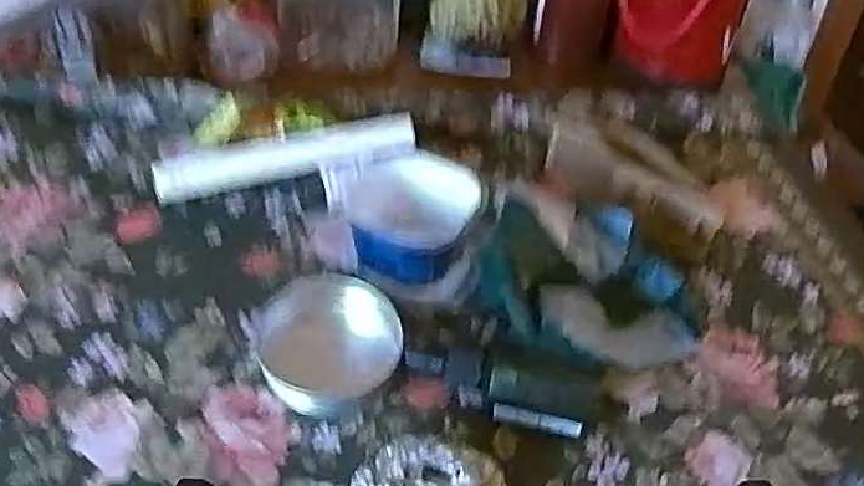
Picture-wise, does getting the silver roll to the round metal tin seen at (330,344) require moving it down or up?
down
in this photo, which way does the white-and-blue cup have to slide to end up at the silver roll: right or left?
left
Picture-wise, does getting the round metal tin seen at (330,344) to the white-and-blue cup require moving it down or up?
up
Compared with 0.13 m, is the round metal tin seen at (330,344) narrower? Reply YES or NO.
YES
